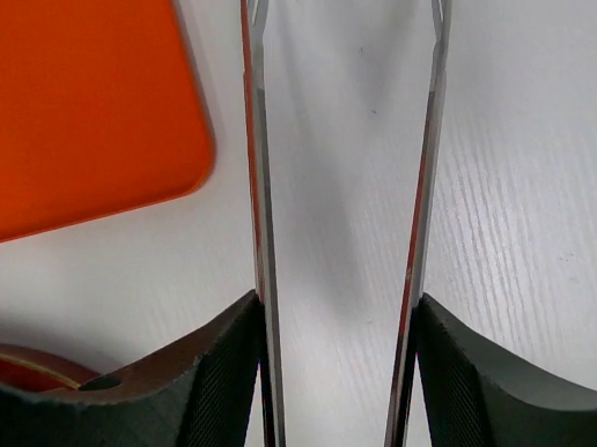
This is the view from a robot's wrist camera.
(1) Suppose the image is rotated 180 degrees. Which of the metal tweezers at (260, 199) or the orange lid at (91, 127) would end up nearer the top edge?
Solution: the metal tweezers
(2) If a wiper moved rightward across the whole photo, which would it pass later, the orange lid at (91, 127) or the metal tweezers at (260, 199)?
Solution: the metal tweezers
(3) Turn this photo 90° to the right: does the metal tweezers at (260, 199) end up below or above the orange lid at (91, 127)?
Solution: below
